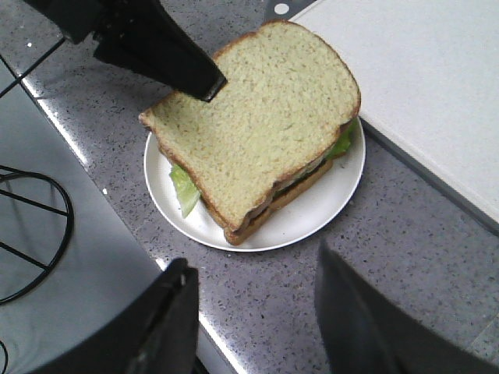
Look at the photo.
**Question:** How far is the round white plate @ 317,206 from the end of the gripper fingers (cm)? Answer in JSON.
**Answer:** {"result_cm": 19.3}

